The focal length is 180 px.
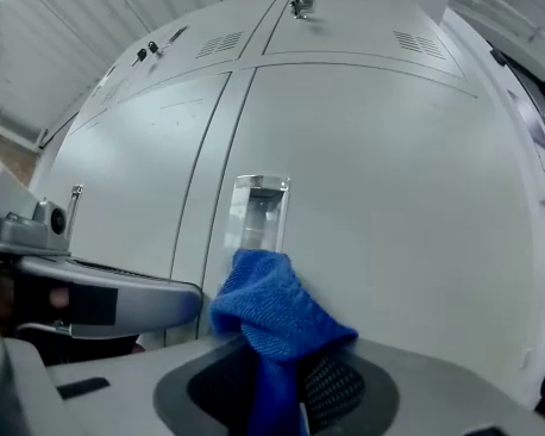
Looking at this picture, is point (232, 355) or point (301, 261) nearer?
point (232, 355)

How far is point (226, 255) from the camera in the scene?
12.5cm

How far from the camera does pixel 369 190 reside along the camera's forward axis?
118mm

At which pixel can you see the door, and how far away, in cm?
(395, 184), 11.5 cm

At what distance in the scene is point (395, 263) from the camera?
0.330 ft

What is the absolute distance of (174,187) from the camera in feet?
0.504

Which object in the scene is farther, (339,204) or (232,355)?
(339,204)

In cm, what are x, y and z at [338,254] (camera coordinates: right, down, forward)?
(4.3, 2.3, 11.1)

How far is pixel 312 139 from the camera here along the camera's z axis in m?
0.138

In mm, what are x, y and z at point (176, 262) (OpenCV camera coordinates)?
(-78, 34, 132)

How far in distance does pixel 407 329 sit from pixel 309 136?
15.8cm

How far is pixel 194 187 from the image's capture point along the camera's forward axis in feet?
0.486

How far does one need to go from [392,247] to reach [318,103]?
13.5 centimetres

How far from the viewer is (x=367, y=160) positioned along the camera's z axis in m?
0.124

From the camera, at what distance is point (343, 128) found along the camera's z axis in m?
0.136

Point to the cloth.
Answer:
(270, 303)

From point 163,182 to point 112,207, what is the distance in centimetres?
8.3

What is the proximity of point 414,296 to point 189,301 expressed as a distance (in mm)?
152

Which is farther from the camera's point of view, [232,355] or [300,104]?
[300,104]
